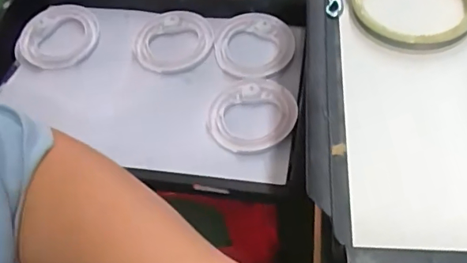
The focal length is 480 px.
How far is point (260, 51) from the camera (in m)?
0.79
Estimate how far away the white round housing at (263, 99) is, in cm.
70.8
